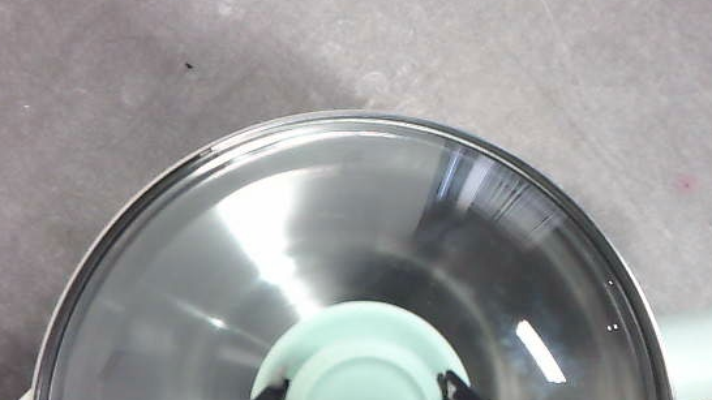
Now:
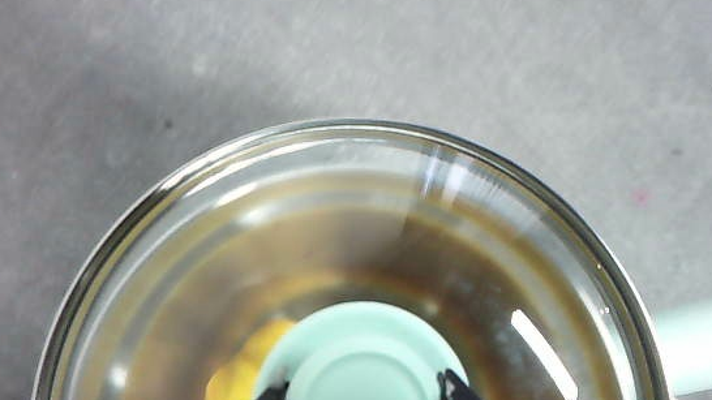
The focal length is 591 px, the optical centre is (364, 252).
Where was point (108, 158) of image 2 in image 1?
[124, 96]
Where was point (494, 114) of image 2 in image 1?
[536, 81]
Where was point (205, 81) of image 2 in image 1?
[230, 23]
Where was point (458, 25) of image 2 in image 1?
out of view
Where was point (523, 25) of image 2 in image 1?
out of view
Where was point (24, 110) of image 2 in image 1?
[41, 39]
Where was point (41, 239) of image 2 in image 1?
[49, 175]
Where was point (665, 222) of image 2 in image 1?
[709, 213]
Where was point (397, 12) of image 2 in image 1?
out of view
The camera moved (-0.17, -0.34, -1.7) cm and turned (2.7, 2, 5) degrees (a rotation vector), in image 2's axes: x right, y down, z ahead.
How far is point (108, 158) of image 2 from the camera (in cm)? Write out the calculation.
Match in image 1: (124, 96)
Lens distortion: small
Corrected for the turn = (124, 96) rotated by (-2.7, -2, -5) degrees = (91, 146)
Parallax in x = 91 - 108 = -17 px
Pixels from centre = 91 - 364 = -273 px
Depth = (focal length * move right - pixels from centre * move ahead) / parallax = (591 * (-0.17) - (-273) * (-1.7)) / (-17) = (-100.47 - 464.1) / (-17) = -564.57 / (-17) = 33.2 cm
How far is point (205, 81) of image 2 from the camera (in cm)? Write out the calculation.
Match in image 1: (230, 23)
Lens distortion: small
Corrected for the turn = (230, 23) rotated by (-2.7, -2, -5) degrees = (192, 66)
Parallax in y = 66 - 81 = -15 px
Pixels from centre = 66 - 252 = -186 px
Depth = (focal length * move down - pixels from centre * move ahead) / parallax = (591 * (-0.34) - (-186) * (-1.7)) / (-15) = (-200.94 - 316.2) / (-15) = -517.14 / (-15) = 34.5 cm
